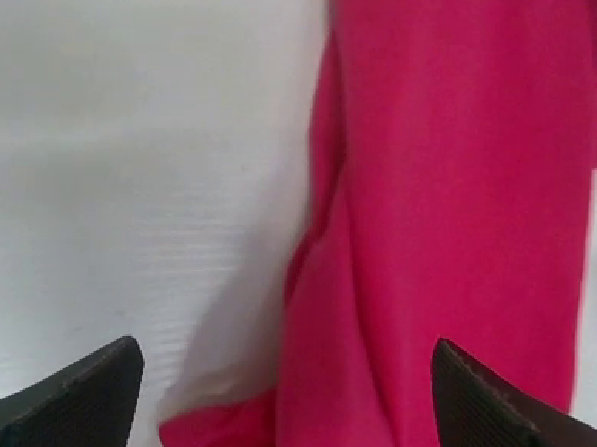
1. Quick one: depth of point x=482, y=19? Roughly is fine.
Around 0.25 meters
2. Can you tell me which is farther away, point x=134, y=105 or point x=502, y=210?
Point x=502, y=210
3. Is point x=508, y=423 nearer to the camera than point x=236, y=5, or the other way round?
Point x=508, y=423
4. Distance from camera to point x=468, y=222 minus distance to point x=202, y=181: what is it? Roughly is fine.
Around 0.05 meters
